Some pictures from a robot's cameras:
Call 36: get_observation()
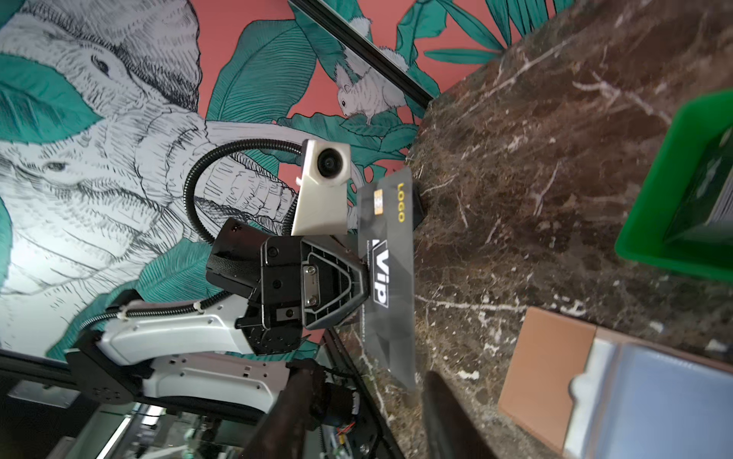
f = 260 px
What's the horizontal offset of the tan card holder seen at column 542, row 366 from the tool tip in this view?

6.8in right

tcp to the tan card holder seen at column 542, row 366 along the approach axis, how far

4.0in

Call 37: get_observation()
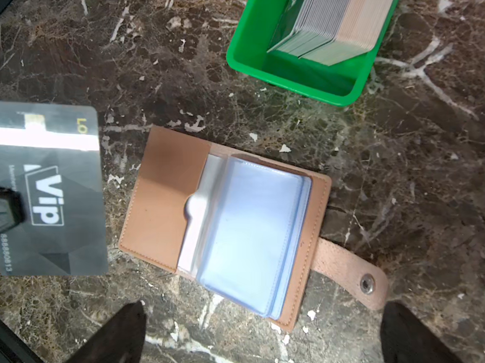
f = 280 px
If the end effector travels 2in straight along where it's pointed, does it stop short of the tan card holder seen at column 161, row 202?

yes

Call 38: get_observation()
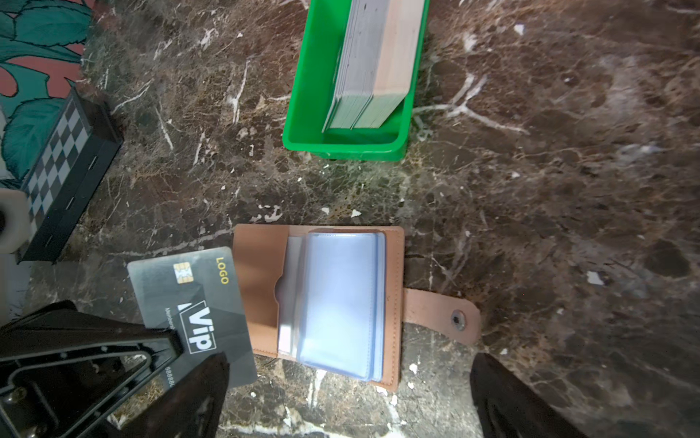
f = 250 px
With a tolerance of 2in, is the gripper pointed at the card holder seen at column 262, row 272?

no

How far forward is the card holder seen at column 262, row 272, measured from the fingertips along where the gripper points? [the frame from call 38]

4.6in

